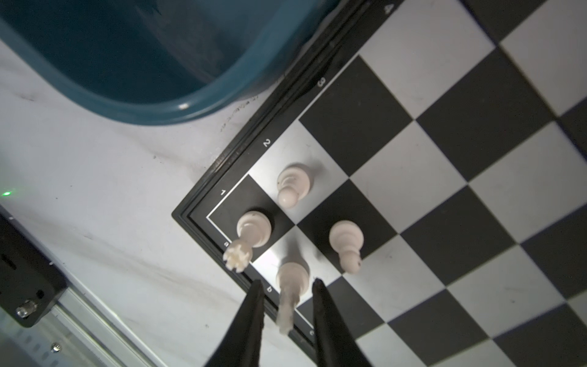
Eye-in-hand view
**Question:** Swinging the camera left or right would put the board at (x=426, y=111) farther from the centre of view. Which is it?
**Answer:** left

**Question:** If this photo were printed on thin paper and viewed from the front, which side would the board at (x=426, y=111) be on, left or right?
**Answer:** right

